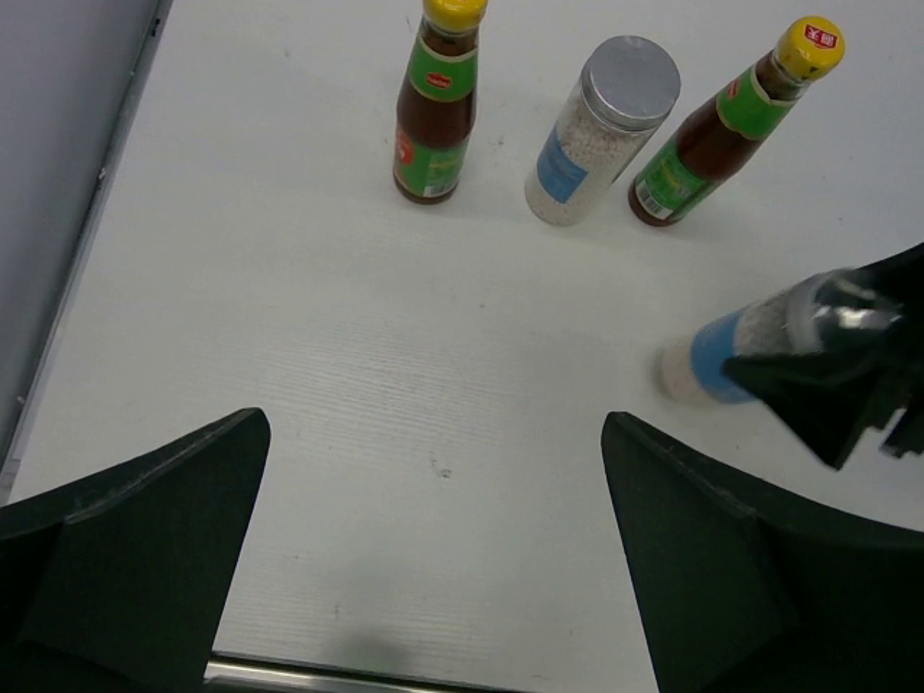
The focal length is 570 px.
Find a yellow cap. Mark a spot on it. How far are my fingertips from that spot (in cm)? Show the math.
Where the fingertips would meet: at (433, 420), depth: about 14.9 cm
Yellow cap: at (810, 49), depth: about 29.3 cm
Ahead = object depth - fingertip depth = 29.3 - 14.9 = 14.4 cm
Right of the fingertips: about 19.3 cm
Down from the fingertips: about -17.8 cm
Total distance = sqrt(ahead^2 + right^2 + down^2) = sqrt(14.4^2 + 19.3^2 + (-17.8)^2) = 29.9 cm
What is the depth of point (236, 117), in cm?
43.9
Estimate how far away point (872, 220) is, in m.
0.498
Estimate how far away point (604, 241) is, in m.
0.458
